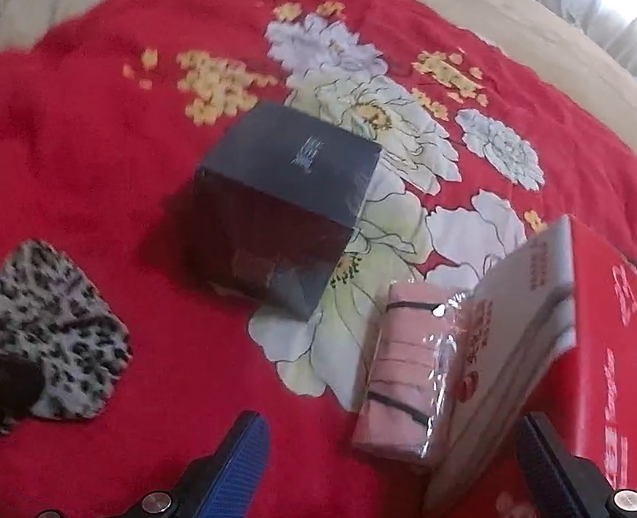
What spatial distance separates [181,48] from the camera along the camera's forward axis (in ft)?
1.048

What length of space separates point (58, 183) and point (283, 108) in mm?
141

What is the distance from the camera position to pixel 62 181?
8.42 inches

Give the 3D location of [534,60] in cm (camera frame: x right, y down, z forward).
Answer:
(39.0, -39.7, 65.6)

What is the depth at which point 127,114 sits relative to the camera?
0.835ft

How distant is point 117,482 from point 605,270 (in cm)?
23.8

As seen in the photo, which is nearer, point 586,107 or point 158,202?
point 158,202

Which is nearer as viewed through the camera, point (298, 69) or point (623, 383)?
point (623, 383)

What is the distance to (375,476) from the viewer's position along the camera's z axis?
0.549 ft

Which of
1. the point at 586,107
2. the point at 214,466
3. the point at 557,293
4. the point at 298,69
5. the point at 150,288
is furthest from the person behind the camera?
the point at 586,107

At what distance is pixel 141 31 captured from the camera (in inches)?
12.28

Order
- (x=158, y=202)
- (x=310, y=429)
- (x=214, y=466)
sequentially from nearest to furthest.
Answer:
(x=214, y=466) < (x=310, y=429) < (x=158, y=202)

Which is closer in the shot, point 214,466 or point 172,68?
point 214,466

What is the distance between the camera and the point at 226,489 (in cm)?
8.5

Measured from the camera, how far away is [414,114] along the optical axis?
1.179 ft

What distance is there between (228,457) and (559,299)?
0.138 m

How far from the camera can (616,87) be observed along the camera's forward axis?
0.882m

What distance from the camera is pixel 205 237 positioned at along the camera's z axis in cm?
19.6

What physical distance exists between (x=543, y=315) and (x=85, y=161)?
263 mm

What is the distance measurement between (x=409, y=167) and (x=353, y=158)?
11.4 centimetres

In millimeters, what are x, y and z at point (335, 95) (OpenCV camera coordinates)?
(10, -139, 337)

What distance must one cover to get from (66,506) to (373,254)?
21.0cm

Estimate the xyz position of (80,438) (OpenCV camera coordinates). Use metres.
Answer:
(-0.104, 0.069, 0.142)
